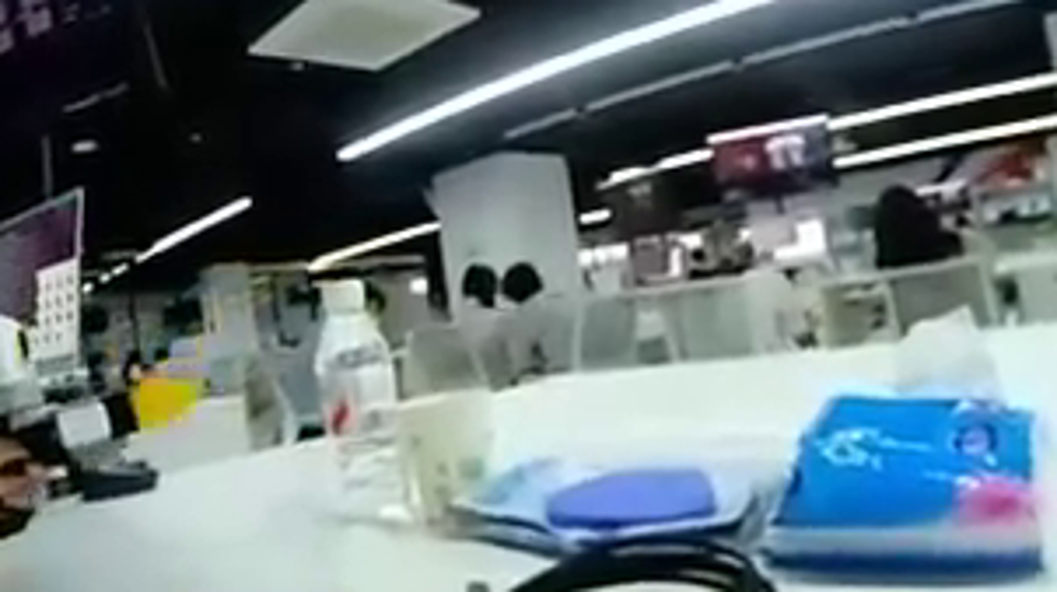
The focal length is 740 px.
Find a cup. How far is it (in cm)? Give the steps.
Position in the image: (442, 429)
Endpoints: (441, 393), (453, 501)
Apparent size = sqrt((453 - 441)^2 + (501 - 393)^2) = 109 px
True size ≈ 7.8 cm
Depth = focal length * true size / apparent size = 740 * 7.8 / 109 = 53.0 cm
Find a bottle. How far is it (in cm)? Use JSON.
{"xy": [358, 376], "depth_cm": 55.1}
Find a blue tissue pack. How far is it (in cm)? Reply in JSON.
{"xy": [908, 488], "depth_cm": 29.9}
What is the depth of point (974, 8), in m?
4.359
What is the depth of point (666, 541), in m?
0.388
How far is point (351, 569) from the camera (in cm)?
42.5
